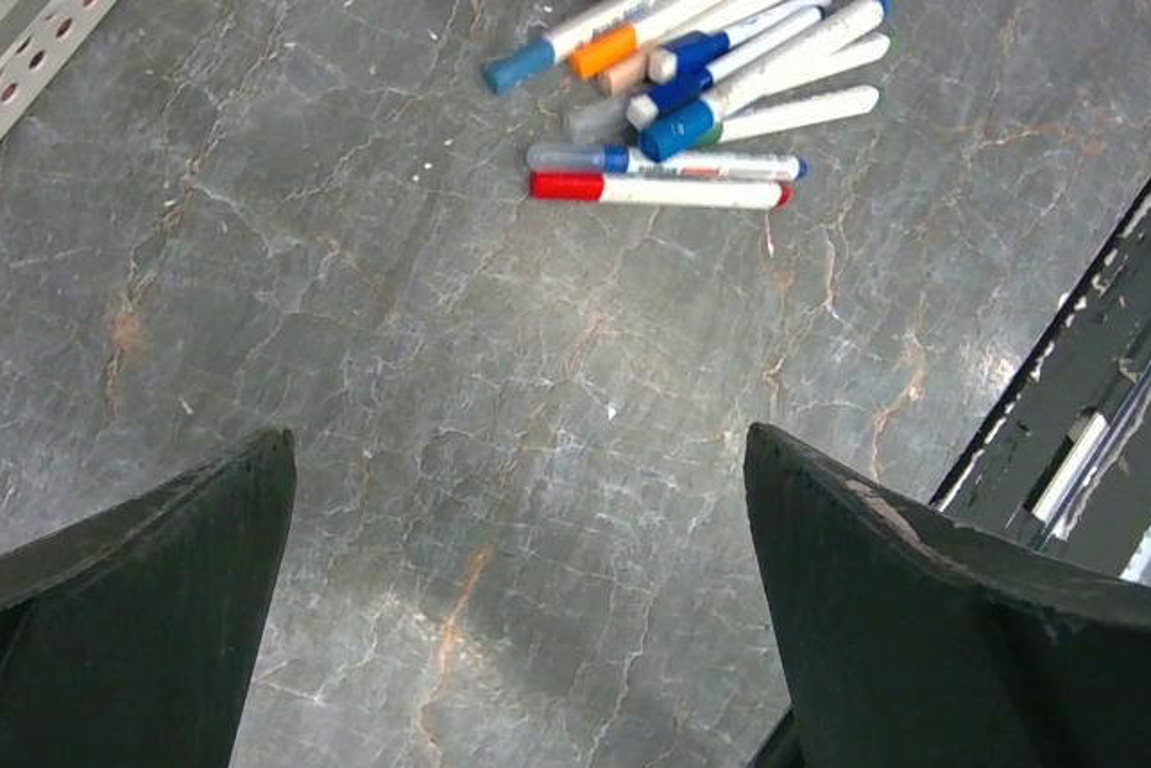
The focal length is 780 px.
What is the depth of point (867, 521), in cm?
9.5
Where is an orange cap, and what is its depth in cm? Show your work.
Pixel: (611, 47)
Endpoints: (573, 69), (634, 36)
Size in the image = sqrt((634 - 573)**2 + (69 - 36)**2) = 69 px
True size ~ 3.1 cm
Depth = focal length * true size / size in the image = 780 * 3.1 / 69 = 35.0 cm
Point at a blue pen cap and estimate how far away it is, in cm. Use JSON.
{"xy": [695, 52], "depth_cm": 34.0}
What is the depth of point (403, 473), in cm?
31.9
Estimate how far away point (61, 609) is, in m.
0.074
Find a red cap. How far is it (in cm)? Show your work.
Pixel: (554, 187)
Endpoints: (530, 184), (601, 188)
Size in the image = sqrt((601 - 530)**2 + (188 - 184)**2) = 71 px
True size ~ 3.1 cm
Depth = focal length * true size / size in the image = 780 * 3.1 / 71 = 34.1 cm
